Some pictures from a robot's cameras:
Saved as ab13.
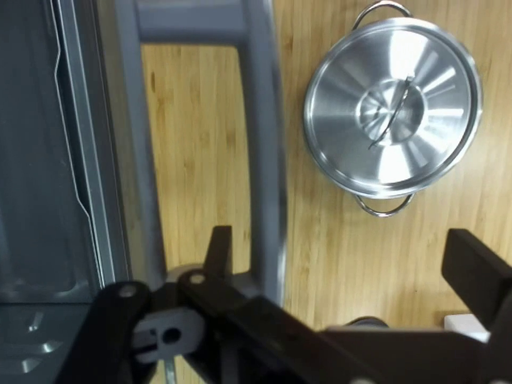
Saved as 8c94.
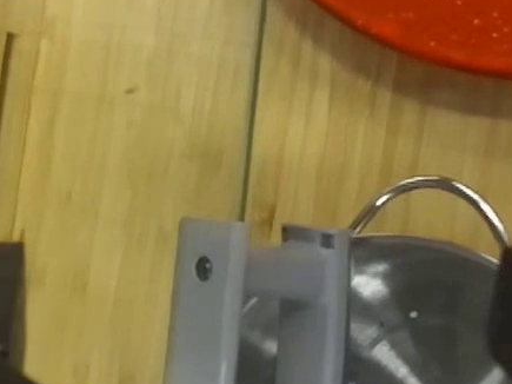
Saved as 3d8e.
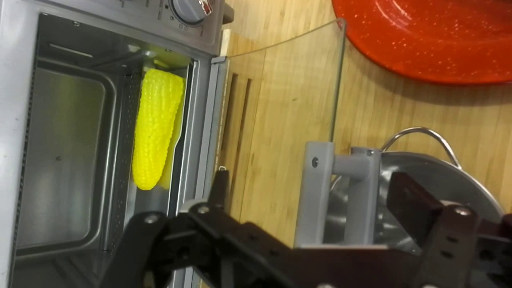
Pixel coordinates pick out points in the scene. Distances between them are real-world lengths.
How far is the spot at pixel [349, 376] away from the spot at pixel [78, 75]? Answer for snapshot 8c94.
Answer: 19.2 centimetres
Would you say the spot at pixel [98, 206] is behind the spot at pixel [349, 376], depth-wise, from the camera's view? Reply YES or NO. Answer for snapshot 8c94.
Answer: YES
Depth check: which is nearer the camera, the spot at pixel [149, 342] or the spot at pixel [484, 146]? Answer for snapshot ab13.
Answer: the spot at pixel [149, 342]
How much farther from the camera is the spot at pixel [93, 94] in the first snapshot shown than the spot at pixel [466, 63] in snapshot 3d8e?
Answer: 8.1 centimetres
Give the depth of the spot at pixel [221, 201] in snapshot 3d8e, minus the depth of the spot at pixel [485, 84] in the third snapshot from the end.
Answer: -18.4 centimetres
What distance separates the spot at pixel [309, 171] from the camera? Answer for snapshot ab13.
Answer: 34.5 centimetres
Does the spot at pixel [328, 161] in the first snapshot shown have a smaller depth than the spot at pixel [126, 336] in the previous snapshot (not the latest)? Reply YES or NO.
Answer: YES
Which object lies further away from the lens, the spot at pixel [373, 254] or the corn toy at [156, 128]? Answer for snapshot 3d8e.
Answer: the corn toy at [156, 128]
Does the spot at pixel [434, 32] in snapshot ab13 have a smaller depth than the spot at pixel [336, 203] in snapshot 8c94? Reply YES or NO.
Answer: YES
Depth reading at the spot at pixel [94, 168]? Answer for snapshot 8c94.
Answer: 37.3 centimetres
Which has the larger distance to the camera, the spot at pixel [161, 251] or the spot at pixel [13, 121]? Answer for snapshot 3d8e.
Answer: the spot at pixel [13, 121]
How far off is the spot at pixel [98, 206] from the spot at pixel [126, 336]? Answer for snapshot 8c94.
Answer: 5.7 centimetres
